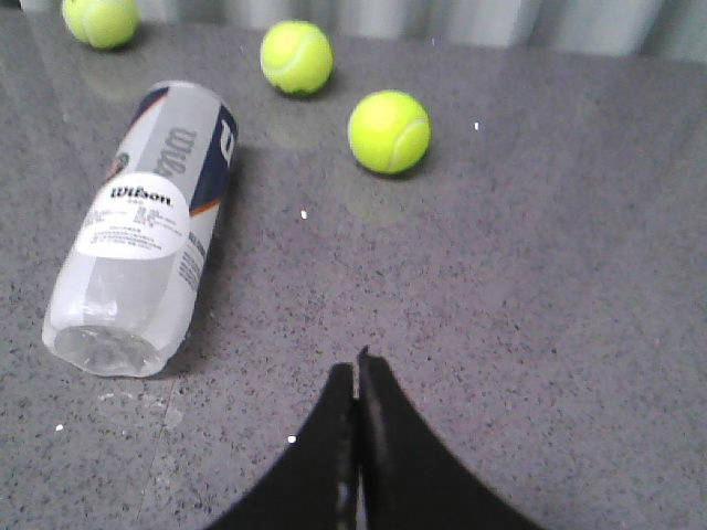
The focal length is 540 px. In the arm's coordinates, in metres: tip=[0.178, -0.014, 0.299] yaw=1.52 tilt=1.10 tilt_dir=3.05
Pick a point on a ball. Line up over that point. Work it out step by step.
Ball: pixel (389, 122)
Going straight down, the gripper lands: below the image
Error right in the image: about 0.036 m
Error up in the image: about 0.302 m
Image right, in the arm's axes = (cos(yaw), sin(yaw)) = (cos(1.52), sin(1.52)) = (0.051, 0.999)
Image up, in the arm's axes = (-sin(yaw), cos(yaw)) = (-0.999, 0.051)
Move = error right * image right + error up * image up = 0.036 * (0.051, 0.999) + 0.302 * (-0.999, 0.051) = (-0.300, 0.051) m
New position = tip + move = (0.178, -0.014) + (-0.300, 0.051) = (-0.122, 0.037) m
Length of the move = sqrt((-0.300)^2 + 0.051^2) = 0.304 m
Already lined up (within 0.02 m)? 0.304 >= 0.02, so no
